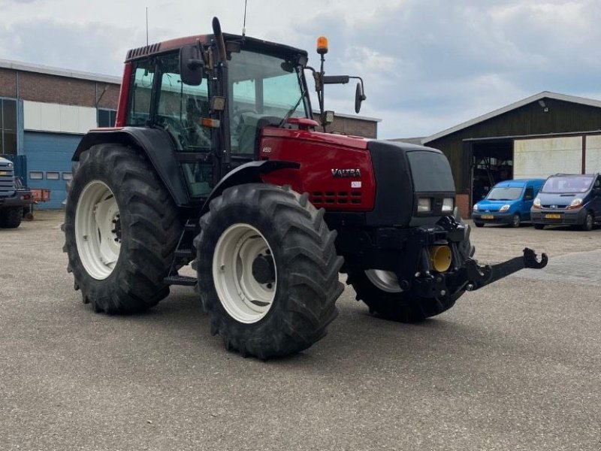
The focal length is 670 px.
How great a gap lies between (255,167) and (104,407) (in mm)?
2103

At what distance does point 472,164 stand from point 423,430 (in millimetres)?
27596

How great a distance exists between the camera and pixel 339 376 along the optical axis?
4.46 metres

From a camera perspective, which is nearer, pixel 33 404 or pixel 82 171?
pixel 33 404

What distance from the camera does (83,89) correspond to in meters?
32.7

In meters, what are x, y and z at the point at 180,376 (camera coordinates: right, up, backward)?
(-0.79, -1.00, -4.42)

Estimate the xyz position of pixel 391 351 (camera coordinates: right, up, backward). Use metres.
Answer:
(0.71, -0.98, -5.18)

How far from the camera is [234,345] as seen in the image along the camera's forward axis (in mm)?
4922

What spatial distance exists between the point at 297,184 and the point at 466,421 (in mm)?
2454

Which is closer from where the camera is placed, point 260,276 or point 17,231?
point 260,276

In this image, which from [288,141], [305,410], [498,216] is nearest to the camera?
[305,410]

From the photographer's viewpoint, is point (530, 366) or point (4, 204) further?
point (4, 204)

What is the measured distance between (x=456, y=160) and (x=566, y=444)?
27.6 m

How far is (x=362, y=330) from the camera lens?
5906mm

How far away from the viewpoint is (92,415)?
3676 millimetres

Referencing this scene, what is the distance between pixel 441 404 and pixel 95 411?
1.99 m

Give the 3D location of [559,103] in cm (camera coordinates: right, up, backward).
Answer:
(1028, 485, -2655)

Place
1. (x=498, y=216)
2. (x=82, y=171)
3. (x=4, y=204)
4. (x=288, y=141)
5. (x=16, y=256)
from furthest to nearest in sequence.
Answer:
(x=498, y=216) > (x=4, y=204) > (x=16, y=256) > (x=82, y=171) > (x=288, y=141)

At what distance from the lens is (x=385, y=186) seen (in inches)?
203

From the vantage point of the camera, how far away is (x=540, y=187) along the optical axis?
77.3 ft

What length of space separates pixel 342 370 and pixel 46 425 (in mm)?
1965

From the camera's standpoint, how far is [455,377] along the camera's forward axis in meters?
4.52

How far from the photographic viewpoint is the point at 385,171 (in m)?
5.14
